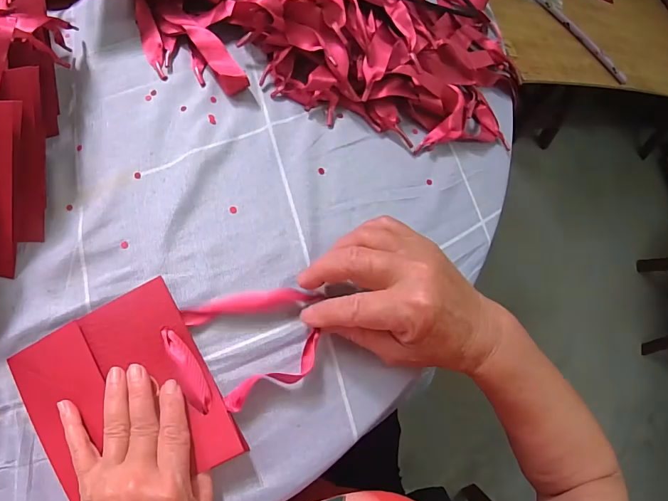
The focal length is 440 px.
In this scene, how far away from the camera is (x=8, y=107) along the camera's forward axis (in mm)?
231

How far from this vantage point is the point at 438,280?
0.261 m

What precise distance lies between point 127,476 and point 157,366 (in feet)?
0.271

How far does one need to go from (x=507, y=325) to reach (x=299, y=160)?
0.652 ft

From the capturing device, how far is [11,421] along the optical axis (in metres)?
0.233

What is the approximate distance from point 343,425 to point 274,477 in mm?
61

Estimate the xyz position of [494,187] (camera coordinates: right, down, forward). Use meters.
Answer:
(0.151, -0.060, 0.386)

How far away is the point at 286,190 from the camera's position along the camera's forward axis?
334 millimetres

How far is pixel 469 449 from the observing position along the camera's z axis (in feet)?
3.858

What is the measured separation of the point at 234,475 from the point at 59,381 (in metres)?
0.143

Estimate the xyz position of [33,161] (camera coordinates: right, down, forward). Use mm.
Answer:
(-213, -73, 262)

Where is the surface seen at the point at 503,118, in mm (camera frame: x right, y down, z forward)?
(185, -139, 423)

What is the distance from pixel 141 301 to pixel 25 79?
18.8 cm

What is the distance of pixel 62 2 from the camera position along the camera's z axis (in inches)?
14.15

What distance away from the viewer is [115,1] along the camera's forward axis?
36.3 cm

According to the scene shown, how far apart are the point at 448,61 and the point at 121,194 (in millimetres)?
316

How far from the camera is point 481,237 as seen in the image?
0.364m

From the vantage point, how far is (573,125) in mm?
1607
